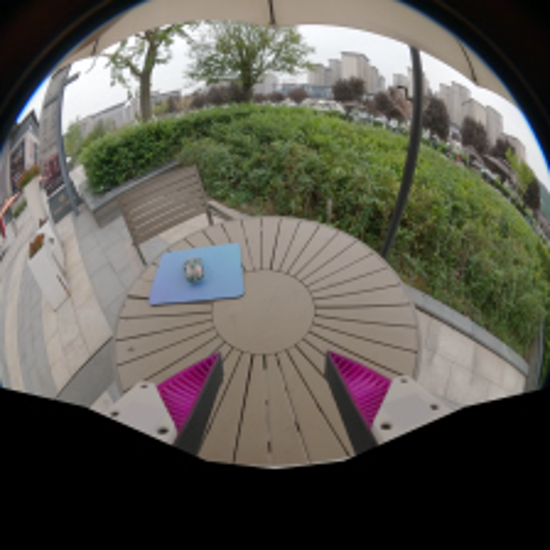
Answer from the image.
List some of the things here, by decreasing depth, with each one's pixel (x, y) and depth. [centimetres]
- brown wooden chair: [175, 192]; 100.8 cm
- blue mat: [224, 278]; 56.0 cm
- small metallic object: [192, 268]; 53.7 cm

